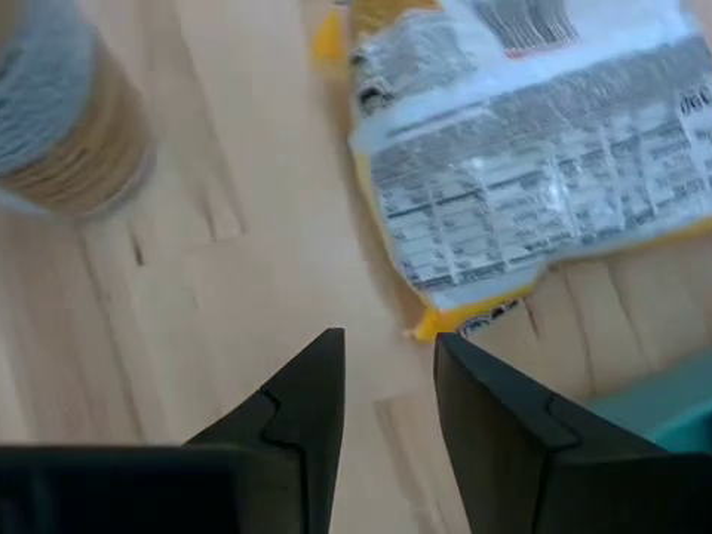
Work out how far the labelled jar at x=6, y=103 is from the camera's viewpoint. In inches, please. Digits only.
3.7
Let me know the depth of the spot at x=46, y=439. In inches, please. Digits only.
6.1
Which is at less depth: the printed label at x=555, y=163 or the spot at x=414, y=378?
printed label at x=555, y=163
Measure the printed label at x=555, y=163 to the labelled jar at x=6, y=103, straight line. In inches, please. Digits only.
5.2
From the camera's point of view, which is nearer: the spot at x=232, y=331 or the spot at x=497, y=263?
spot at x=497, y=263
